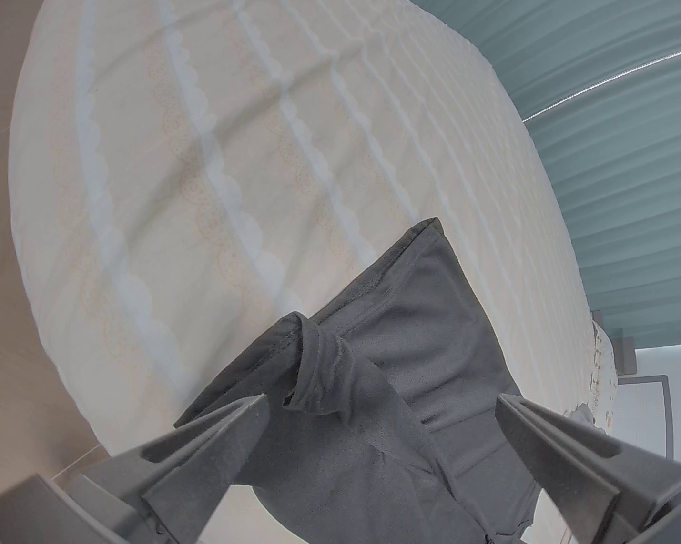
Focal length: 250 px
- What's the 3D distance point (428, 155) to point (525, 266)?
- About 304 millimeters apart.
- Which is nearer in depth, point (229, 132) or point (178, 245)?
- Point (178, 245) is nearer the lens.
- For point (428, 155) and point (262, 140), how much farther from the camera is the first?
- 109 millimeters behind.
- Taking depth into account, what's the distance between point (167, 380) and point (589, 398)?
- 1342 millimeters
